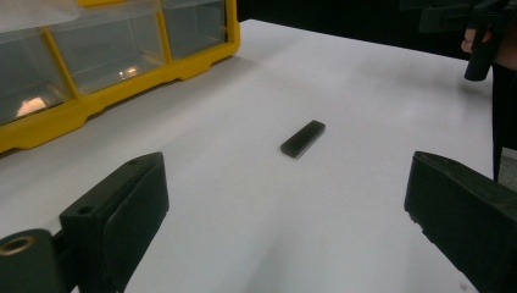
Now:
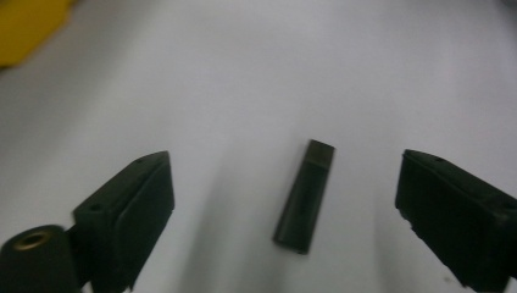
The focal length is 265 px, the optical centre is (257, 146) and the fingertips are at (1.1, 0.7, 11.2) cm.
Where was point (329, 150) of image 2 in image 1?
[321, 125]
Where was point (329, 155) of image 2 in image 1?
[321, 126]
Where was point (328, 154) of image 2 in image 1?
[320, 126]
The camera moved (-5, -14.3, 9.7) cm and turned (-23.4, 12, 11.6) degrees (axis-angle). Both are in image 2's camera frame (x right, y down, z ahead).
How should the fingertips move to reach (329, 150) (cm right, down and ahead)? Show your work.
In image 1: (321, 125)
Lens distortion: small
Without the rotation = (321, 125) rotated by (23.4, -12, -11.6) degrees = (251, 0)
Parallax in y = 0 - 150 = -150 px
Pixels from centre = 0 - 146 = -146 px
Depth = (focal length * move down - pixels from centre * move ahead) / parallax = (265 * (-14.3) - (-146) * 9.7) / (-150) = (-3789.5 - (-1416.2)) / (-150) = -2373.3 / (-150) = 15.8 cm
Right of the camera = (x - centre x) * depth / focal length = (329 - 257) * 15.8 / 265 = 4.3 cm
Down from the camera = (y - centre y) * depth / focal length = (150 - 146) * 15.8 / 265 = 0.2 cm
From the fingertips = (right, down, depth) - fingertips = (4.3, 0.2, 15.8) - (1.1, 0.7, 11.2) = (3.2, -0.5, 4.6) cm
Between the fingers? no
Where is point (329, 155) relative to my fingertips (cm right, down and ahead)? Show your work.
In image 1: (321, 126)
Lens distortion: small
Without the rotation = (321, 126) rotated by (23.4, -12, -11.6) degrees = (251, 1)
Parallax in y = 1 - 155 = -154 px
Pixels from centre = 1 - 146 = -145 px
Depth = (focal length * move down - pixels from centre * move ahead) / parallax = (265 * (-14.3) - (-145) * 9.7) / (-154) = (-3789.5 - (-1406.5)) / (-154) = -2383 / (-154) = 15.5 cm
Right of the camera = (x - centre x) * depth / focal length = (329 - 257) * 15.5 / 265 = 4.2 cm
Down from the camera = (y - centre y) * depth / focal length = (155 - 146) * 15.5 / 265 = 0.5 cm
From the fingertips = (right, down, depth) - fingertips = (4.2, 0.5, 15.5) - (1.1, 0.7, 11.2) = (3.1, -0.2, 4.3) cm
Between the fingers? no
